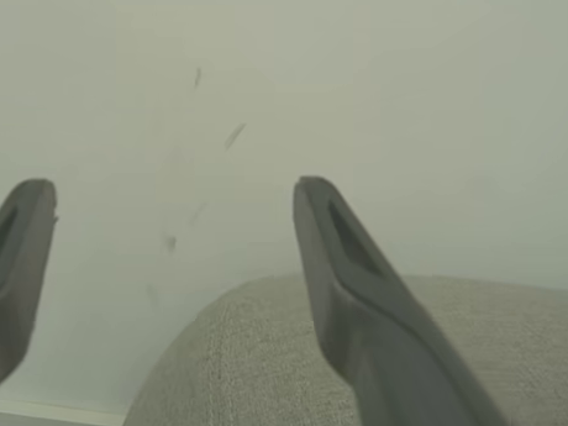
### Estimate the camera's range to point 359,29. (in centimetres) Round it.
39 centimetres

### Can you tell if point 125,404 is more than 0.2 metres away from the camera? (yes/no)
yes

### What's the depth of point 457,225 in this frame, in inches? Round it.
18 inches

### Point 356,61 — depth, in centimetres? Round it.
40 centimetres

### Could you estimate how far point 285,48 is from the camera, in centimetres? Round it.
40 centimetres

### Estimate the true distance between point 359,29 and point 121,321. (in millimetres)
284 millimetres

